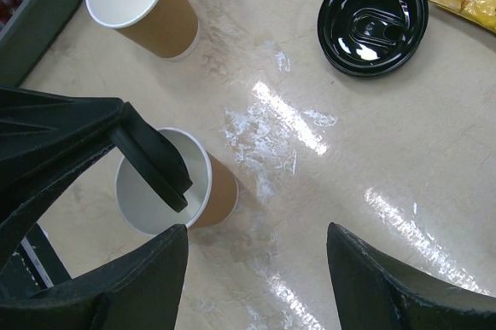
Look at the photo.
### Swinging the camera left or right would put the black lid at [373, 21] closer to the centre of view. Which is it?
right

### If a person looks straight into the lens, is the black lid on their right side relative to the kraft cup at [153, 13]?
no

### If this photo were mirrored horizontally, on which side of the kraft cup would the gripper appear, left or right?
left

